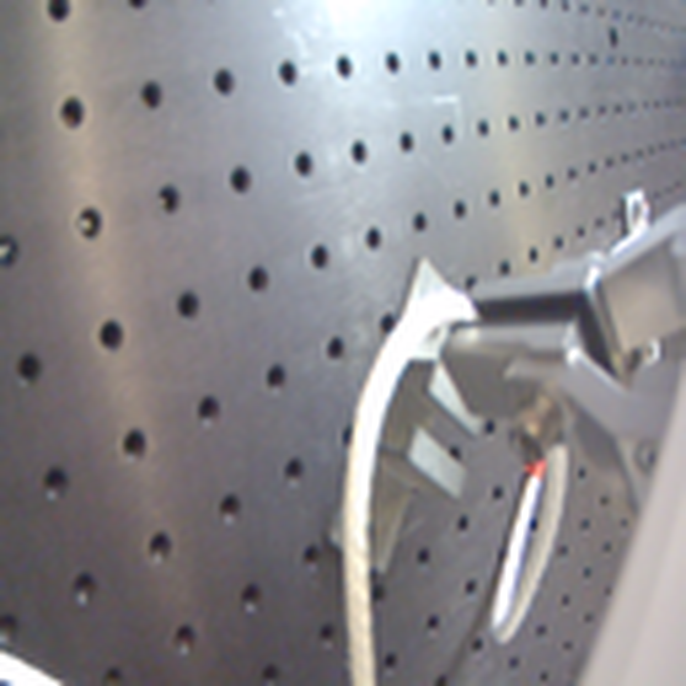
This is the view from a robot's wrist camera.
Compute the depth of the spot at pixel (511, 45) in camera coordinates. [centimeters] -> 25.6
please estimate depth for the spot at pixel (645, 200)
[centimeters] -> 35.1
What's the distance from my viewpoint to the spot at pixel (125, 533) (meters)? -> 0.151
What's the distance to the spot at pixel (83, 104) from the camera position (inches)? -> 5.6
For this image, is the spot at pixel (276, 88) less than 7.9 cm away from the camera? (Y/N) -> N.
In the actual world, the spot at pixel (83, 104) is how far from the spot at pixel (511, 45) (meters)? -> 0.203
